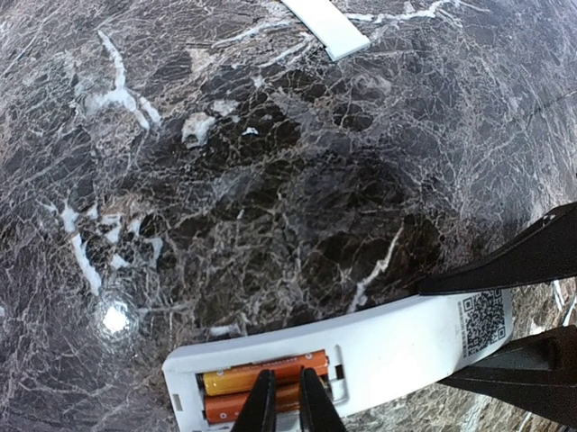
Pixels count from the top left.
(1) If you measured from the camera, would the point at (467, 265) or the white strip seen at (330, 27) be closer? Tell me briefly.
Solution: The nearer one is the point at (467, 265).
(2) If you measured from the camera, would the point at (417, 327) or the point at (379, 48) be closer? Tell me briefly.
Solution: The nearer one is the point at (417, 327).
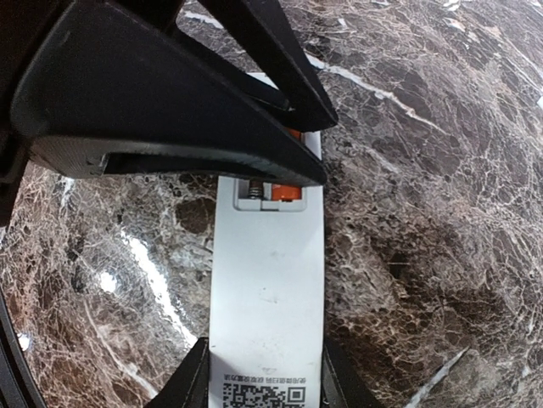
(3) If you measured from the camera, would the remote control seen at (267, 289) or the point at (362, 218) be closer? Tell me briefly.
Solution: The nearer one is the remote control seen at (267, 289).
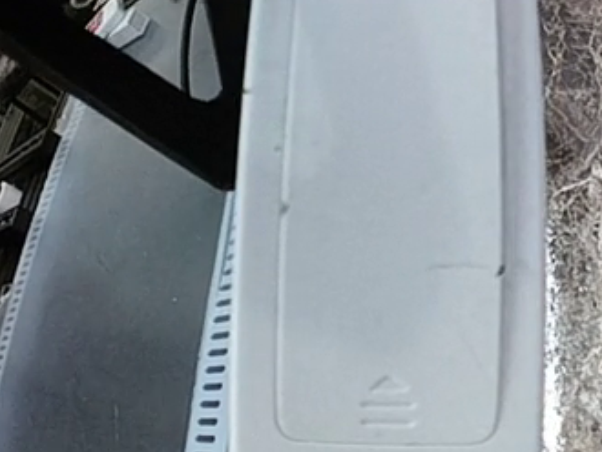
(4) If you measured from the camera, would the white remote control seen at (389, 259) or the point at (186, 272) be closer? Tell me briefly.
Solution: The nearer one is the white remote control seen at (389, 259).
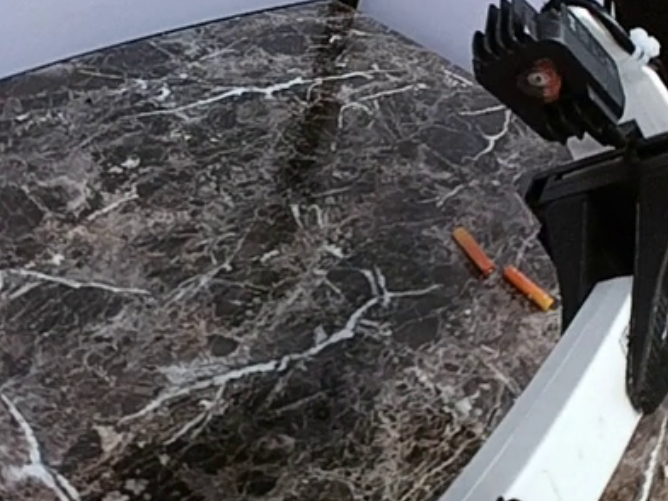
(5) If you measured from the camera, would the counter seen at (101, 242) or the point at (271, 418) be closer? Tell me briefly.
Solution: The nearer one is the point at (271, 418).
